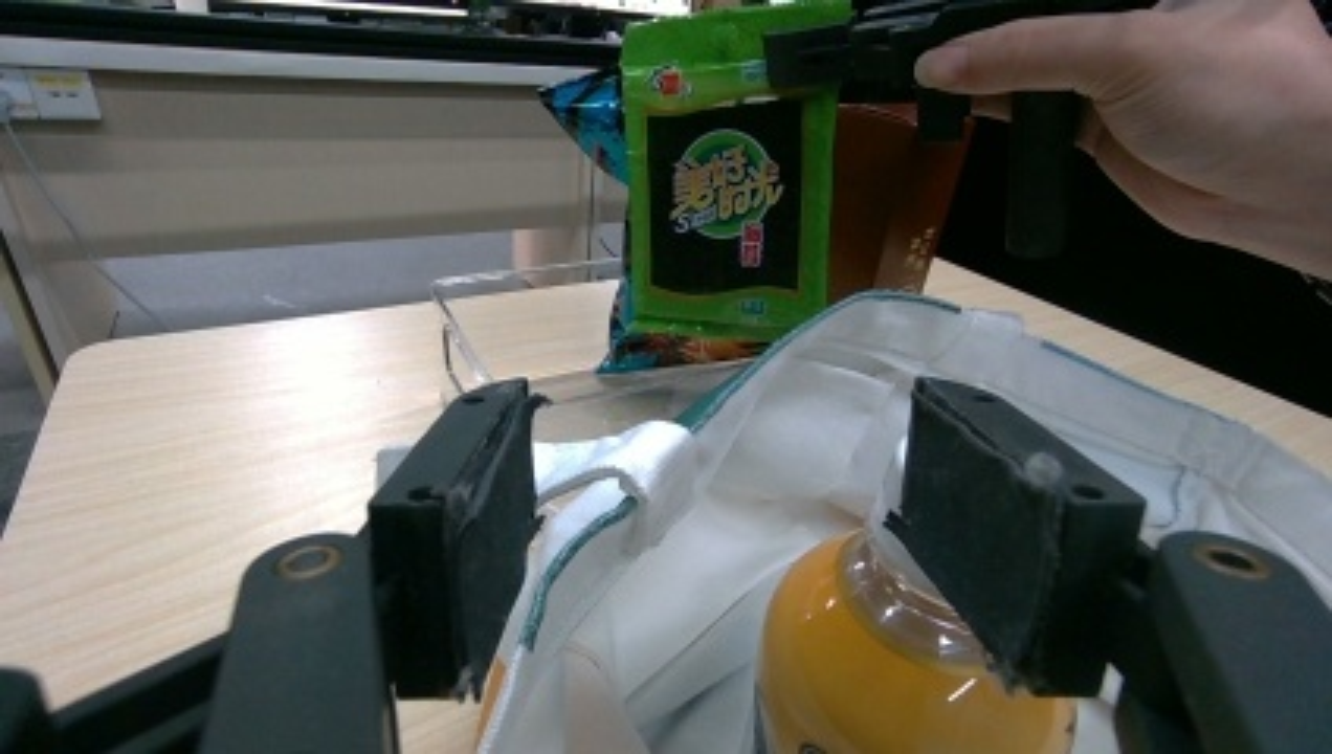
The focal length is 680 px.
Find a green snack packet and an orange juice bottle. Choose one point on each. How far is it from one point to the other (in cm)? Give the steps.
Green snack packet: at (727, 139), depth ≈ 32.5 cm
Orange juice bottle: at (874, 683), depth ≈ 12.1 cm
Difference in the image plane ≈ 16.8 cm
Depth difference = 32.5 − 12.1 = 20.4 cm
Total distance = √(difference in the image plane² + depth difference²) = √(16.8² + 20.4²) = 26.4 cm
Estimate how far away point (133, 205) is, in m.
1.317
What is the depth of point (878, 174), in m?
0.339
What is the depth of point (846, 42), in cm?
28.6
